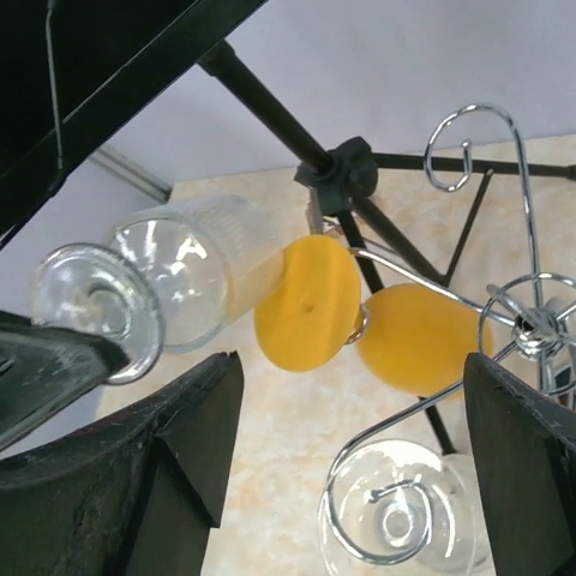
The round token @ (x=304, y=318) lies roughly 13.3 cm from the fingertips.
